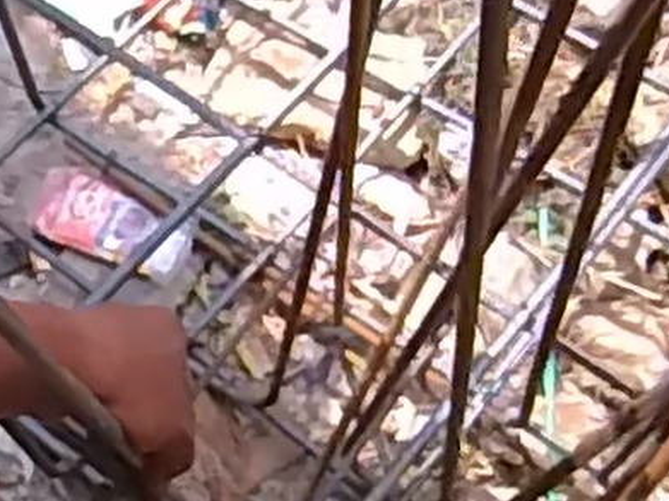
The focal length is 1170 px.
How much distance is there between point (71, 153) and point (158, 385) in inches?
16.05

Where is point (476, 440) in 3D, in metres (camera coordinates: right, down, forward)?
(0.097, 0.129, 0.827)

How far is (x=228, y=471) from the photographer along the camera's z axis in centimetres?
81.5

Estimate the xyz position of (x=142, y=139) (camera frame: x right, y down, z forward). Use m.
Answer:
(-0.153, -0.088, 0.918)

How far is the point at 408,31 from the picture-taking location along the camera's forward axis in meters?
0.961

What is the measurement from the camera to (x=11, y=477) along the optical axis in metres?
0.802

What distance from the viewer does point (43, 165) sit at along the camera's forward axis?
896 millimetres

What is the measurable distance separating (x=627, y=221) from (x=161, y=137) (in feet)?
1.187

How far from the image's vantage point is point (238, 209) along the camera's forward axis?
89.3 centimetres

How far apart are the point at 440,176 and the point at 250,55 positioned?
18.2 centimetres

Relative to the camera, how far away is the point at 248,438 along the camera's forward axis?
826 millimetres

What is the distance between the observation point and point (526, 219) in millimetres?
918

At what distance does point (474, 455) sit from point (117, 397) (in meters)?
0.387

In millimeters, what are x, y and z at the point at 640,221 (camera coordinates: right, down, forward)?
(225, -23, 881)

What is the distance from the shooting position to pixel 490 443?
837 mm

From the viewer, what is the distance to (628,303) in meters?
0.900
